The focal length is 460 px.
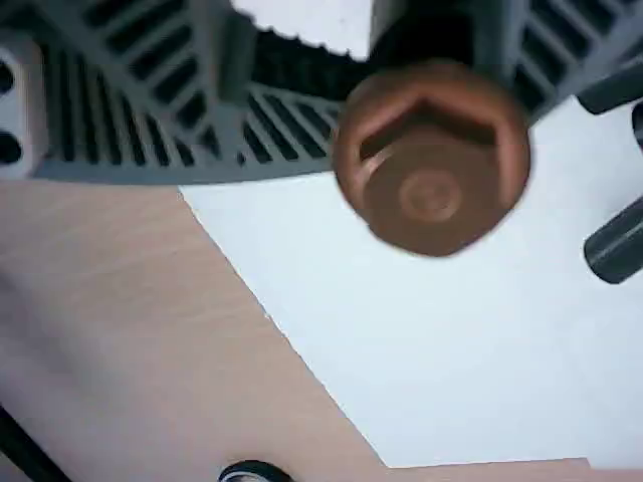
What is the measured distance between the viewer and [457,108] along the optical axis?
70 mm
